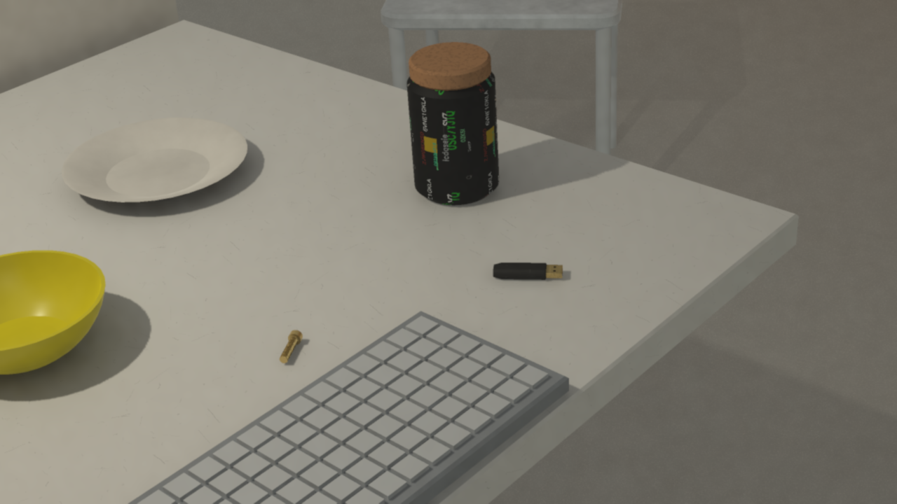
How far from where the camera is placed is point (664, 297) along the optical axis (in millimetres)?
970

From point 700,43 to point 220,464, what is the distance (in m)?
2.82

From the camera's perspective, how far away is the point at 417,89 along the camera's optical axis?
3.479ft

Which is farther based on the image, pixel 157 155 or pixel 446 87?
pixel 157 155

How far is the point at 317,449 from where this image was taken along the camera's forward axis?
81.9cm

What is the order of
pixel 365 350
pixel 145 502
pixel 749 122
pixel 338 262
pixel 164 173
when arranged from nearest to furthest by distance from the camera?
pixel 145 502
pixel 365 350
pixel 338 262
pixel 164 173
pixel 749 122

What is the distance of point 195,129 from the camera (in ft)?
4.01

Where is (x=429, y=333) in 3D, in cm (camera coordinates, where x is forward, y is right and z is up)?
(91.7, -1.3, -5.5)

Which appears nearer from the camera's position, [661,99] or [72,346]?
[72,346]

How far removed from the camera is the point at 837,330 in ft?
7.66

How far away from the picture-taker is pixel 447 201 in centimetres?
109.6

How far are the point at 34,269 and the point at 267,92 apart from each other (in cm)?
38.6

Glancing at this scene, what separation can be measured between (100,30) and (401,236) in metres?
0.56

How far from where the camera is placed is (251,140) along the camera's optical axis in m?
1.23

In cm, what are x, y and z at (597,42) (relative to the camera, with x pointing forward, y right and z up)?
(244.5, 26.9, 37.8)

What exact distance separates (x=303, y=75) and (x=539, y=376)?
0.58 m

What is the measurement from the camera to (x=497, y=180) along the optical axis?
43.84 inches
